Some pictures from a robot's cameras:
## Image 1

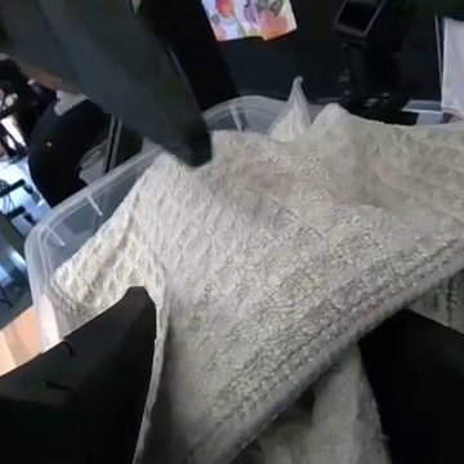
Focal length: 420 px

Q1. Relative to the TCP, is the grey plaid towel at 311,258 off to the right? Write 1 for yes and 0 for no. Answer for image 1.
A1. 1

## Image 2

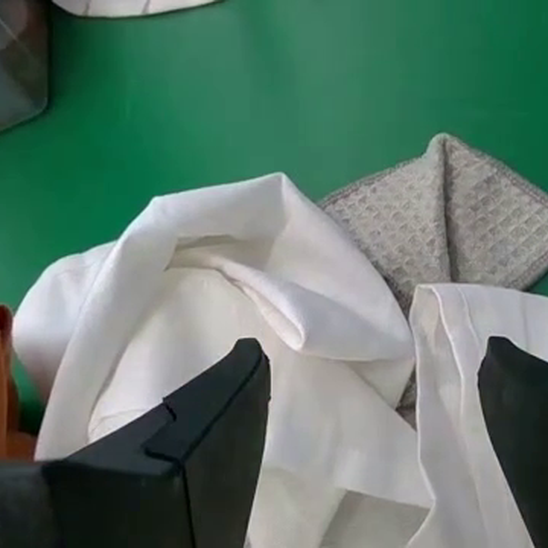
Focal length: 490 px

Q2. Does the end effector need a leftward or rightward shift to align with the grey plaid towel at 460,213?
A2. right

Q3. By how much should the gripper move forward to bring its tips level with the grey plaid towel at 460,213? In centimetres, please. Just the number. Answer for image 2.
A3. 12

